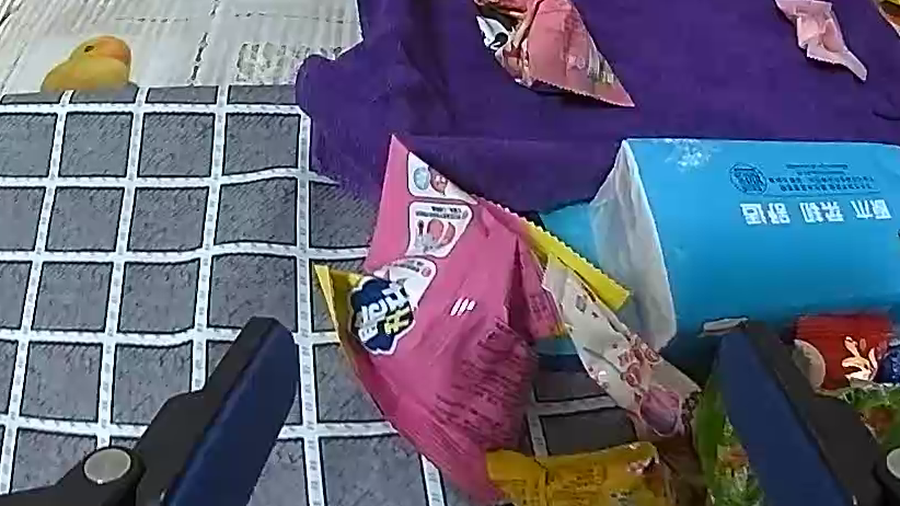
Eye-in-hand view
Does a leftward nudge carry the purple cloth at <684, 49> toward the centre or away from the centre of the image?
Answer: toward the centre
If someone looks at this photo as it is, which side, right or left, should they search for the purple cloth at <684, 49>?
Answer: right
